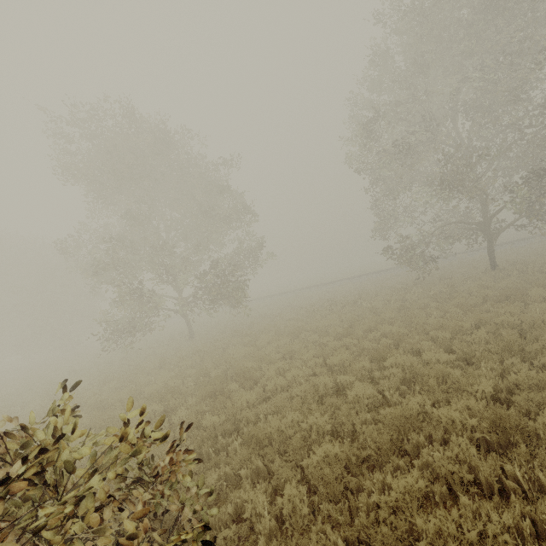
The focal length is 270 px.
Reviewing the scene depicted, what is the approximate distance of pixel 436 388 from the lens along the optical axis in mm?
5922

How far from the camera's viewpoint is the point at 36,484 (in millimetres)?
2285

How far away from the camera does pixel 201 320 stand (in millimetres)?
32250

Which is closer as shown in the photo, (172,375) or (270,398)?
(270,398)

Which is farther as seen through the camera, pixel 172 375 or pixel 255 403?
pixel 172 375

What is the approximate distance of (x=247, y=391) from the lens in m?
8.32

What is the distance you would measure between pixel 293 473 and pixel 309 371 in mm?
4446

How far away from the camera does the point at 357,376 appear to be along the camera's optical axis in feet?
26.1

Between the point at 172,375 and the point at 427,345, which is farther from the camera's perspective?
the point at 172,375

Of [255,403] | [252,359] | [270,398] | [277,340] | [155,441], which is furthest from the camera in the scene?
[277,340]

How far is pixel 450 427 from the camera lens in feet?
15.8

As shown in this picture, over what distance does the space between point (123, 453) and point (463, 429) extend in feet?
18.5

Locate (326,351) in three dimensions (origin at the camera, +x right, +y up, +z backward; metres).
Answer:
(2.01, -2.94, -10.30)

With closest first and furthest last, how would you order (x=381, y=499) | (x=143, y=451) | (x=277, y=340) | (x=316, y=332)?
1. (x=143, y=451)
2. (x=381, y=499)
3. (x=277, y=340)
4. (x=316, y=332)

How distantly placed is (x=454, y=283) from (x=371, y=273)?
1741 cm

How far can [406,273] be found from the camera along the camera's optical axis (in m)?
28.6

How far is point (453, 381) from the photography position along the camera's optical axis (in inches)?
251

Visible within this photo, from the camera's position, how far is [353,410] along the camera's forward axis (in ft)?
20.3

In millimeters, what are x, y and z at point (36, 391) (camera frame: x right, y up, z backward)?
(-14051, -7013, -16203)

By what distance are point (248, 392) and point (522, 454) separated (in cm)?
626

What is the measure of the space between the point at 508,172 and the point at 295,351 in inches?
761

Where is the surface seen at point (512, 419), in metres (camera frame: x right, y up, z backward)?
(3.98, -2.43, -4.54)
